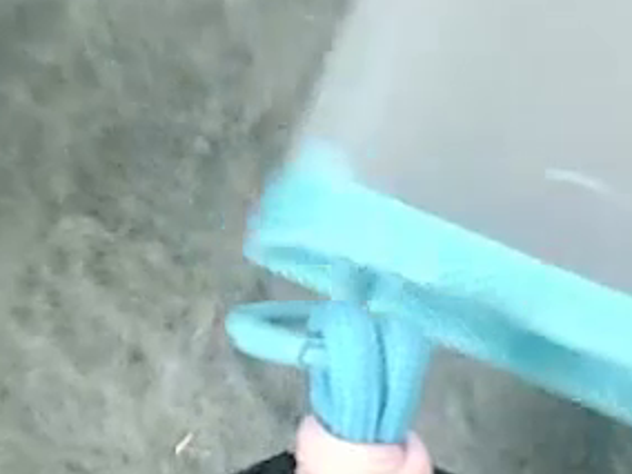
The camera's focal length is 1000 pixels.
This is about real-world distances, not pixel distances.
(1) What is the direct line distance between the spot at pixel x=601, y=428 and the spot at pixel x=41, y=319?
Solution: That's roughly 10.9 centimetres.
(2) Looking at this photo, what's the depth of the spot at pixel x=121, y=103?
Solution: Depth: 19.8 centimetres.
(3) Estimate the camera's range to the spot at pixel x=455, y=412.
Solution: About 18.9 centimetres.
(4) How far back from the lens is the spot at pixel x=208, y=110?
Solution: I'd estimate 19.7 centimetres.
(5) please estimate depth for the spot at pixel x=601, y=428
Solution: About 18.7 centimetres from the camera.
